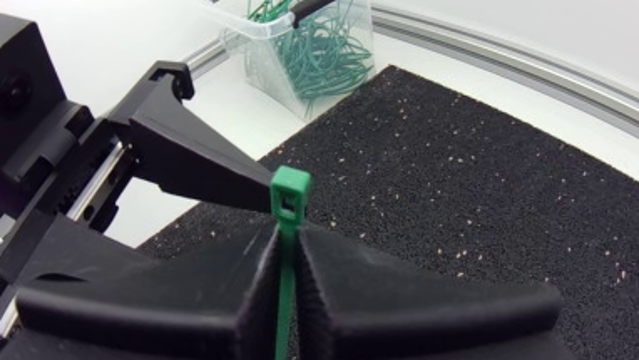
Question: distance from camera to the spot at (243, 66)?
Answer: 0.618 m or so.

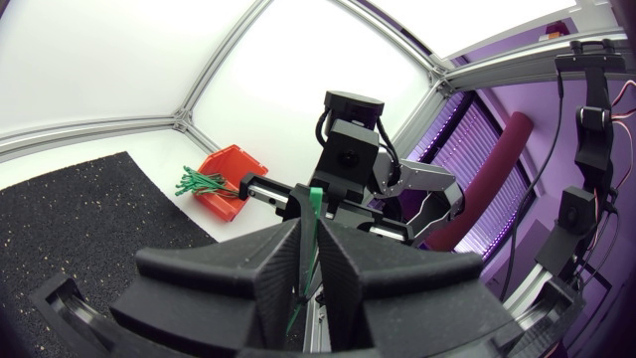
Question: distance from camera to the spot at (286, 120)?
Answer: 0.792 m or so.

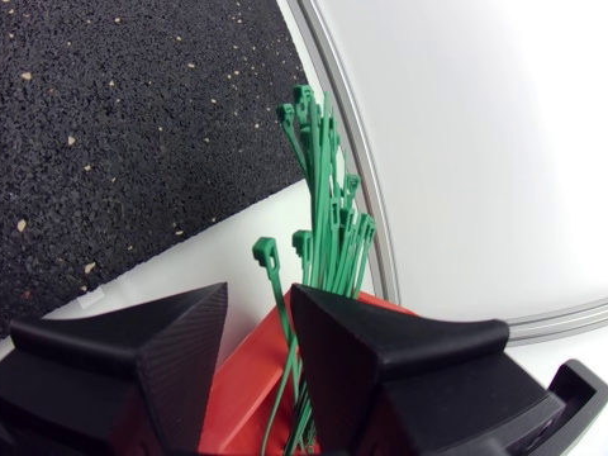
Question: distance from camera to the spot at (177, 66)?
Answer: 0.156 m or so.

